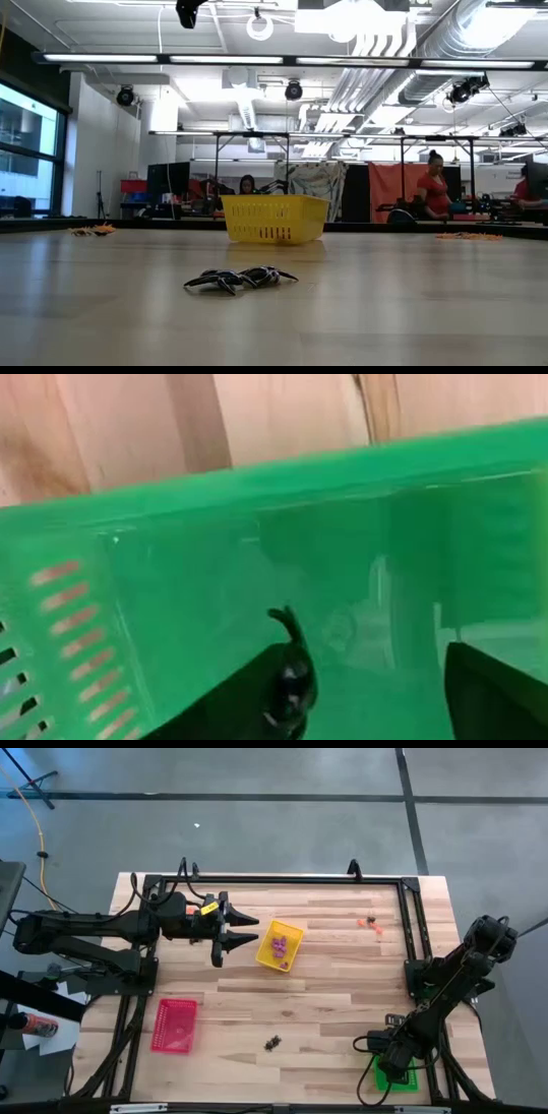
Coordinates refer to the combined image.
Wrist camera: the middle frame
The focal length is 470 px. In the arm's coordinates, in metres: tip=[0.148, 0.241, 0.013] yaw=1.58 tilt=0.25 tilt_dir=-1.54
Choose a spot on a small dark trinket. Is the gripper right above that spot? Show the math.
Small dark trinket: at (287, 682)
Spot straight below the gripper: (387, 625)
Gap right in the picture ≈ -0.014 m
Gap up in the picture ≈ 0.004 m
Picture right, in the arm's axes = (cos(yaw), sin(yaw)) = (cos(1.58), sin(1.58)) = (-0.009, 1.000)
Picture up, in the arm's axes = (-sin(yaw), cos(yaw)) = (-1.000, -0.009)
Move = gap right × picture right + gap up × picture up = -0.014 × (-0.009, 1.000) + 0.004 × (-1.000, -0.009) = (-0.004, -0.014) m
Target = tip + move = (0.148, 0.241) + (-0.004, -0.014) = (0.144, 0.227) m
Length of the move = √((-0.004)² + (-0.014)²) = 0.015 m
Lined up (within 0.02 m)? 0.015 < 0.02, so yes
